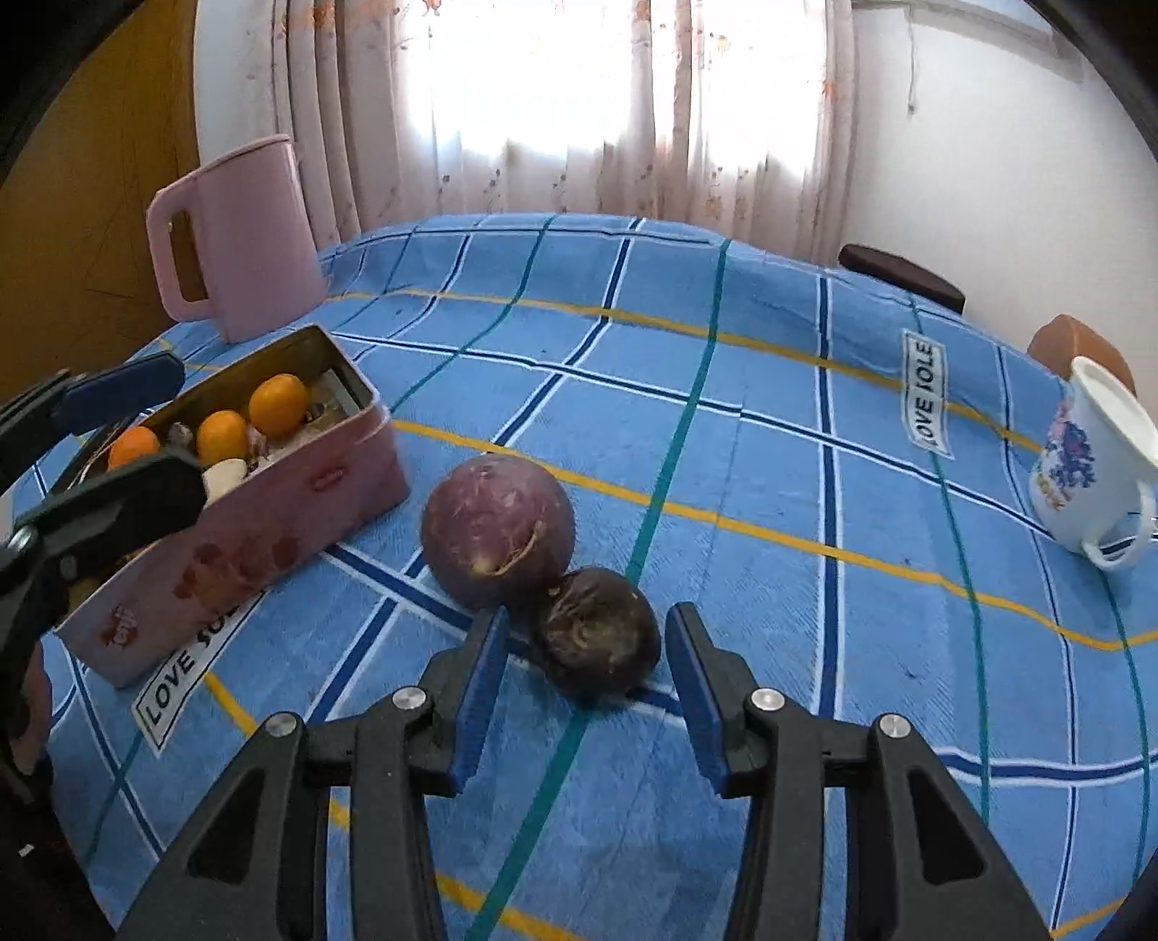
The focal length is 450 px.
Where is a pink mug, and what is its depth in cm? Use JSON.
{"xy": [263, 276], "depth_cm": 32.0}
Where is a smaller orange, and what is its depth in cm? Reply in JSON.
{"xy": [223, 436], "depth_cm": 18.2}
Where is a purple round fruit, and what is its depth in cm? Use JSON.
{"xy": [496, 520], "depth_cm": 11.9}
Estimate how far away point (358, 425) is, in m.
0.151
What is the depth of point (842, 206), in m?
1.553
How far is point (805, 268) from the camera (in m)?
0.257
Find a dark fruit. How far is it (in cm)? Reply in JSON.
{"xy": [593, 628], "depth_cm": 11.8}
